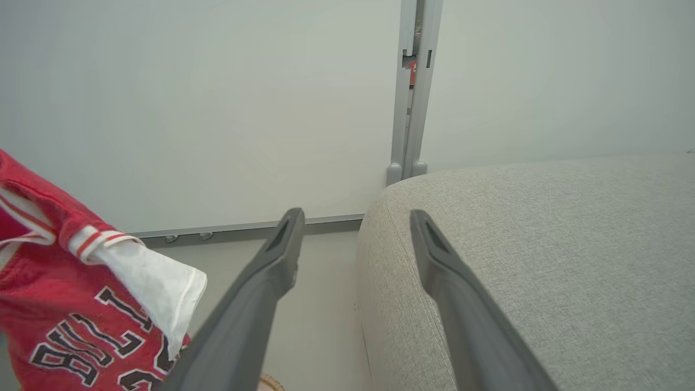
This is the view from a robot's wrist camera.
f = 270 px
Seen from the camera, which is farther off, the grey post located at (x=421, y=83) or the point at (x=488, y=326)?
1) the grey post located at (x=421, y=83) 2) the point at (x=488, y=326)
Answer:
1
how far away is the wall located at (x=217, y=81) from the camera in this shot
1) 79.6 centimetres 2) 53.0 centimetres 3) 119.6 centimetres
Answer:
2
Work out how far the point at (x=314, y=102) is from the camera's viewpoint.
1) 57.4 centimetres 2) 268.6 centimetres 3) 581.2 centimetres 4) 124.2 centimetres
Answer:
1
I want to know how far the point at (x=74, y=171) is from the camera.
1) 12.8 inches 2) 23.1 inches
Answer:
2
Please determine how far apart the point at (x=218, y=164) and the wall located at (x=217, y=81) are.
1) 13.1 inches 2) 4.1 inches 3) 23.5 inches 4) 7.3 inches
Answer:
4
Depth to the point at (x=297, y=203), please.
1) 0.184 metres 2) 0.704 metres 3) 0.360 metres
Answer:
2
